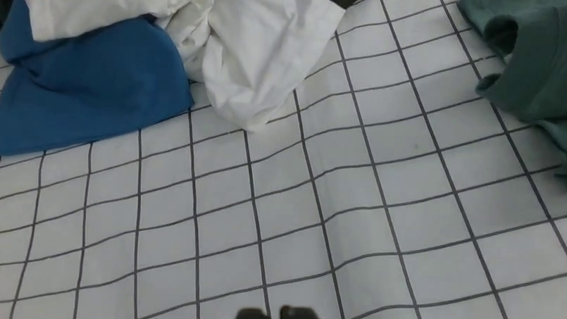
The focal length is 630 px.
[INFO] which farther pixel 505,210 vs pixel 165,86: pixel 165,86
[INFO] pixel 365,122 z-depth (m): 0.492
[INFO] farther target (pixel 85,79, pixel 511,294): pixel 85,79
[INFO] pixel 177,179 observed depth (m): 0.506
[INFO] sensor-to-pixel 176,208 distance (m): 0.486
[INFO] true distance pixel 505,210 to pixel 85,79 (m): 0.384
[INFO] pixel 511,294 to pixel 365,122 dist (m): 0.174
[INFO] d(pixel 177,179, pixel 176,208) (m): 0.030
